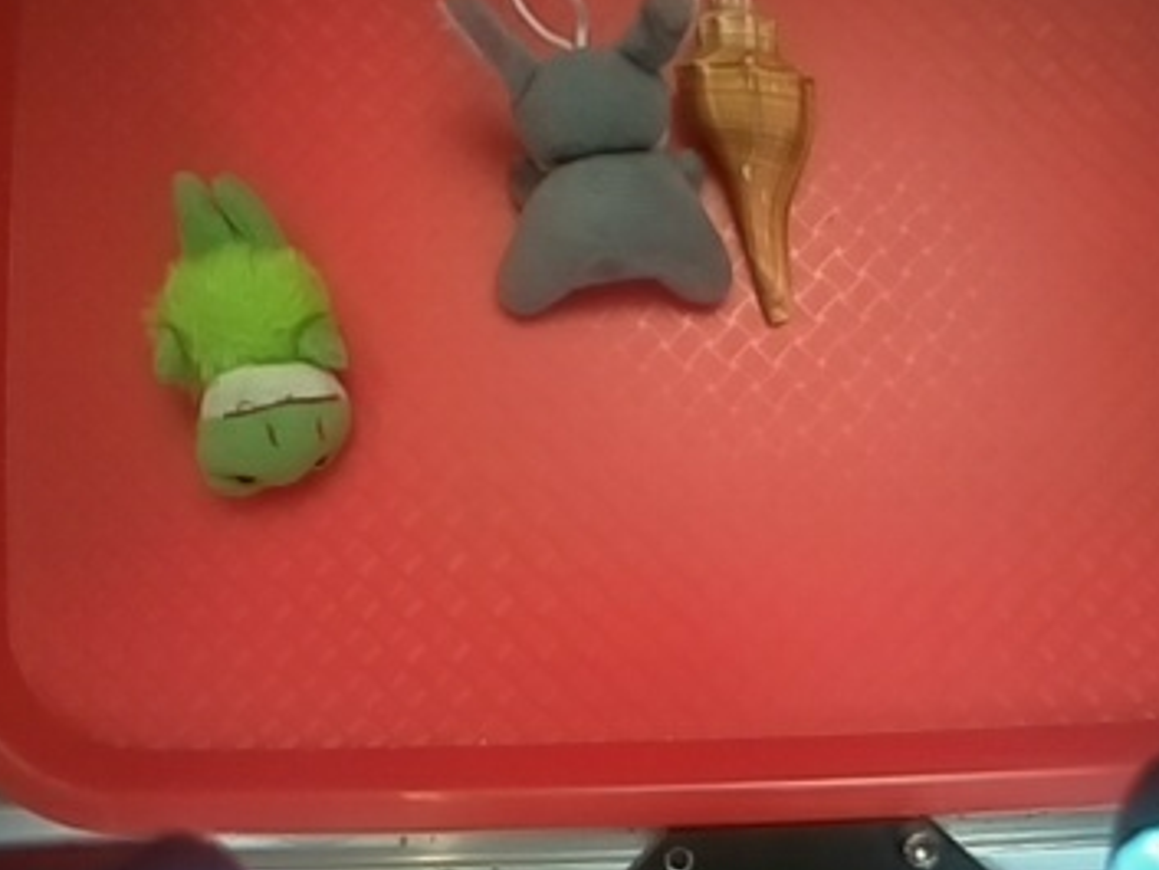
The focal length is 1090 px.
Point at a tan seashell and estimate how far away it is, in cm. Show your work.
Pixel: (753, 152)
Edges: (709, 169), (812, 126)
Size in the image = √((812 − 709)² + (169 − 126)²) = 112 px
True size ≈ 2.8 cm
Depth = focal length × true size ÷ size in the image = 1090 × 2.8 ÷ 112 = 27.2 cm
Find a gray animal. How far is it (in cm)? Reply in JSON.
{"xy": [592, 165], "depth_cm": 25.5}
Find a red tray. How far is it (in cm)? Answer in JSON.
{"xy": [694, 628], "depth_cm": 28.1}
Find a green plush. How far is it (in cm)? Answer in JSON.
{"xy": [251, 346], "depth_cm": 25.4}
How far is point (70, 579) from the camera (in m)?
0.28
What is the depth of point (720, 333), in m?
0.29
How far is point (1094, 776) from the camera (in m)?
0.27
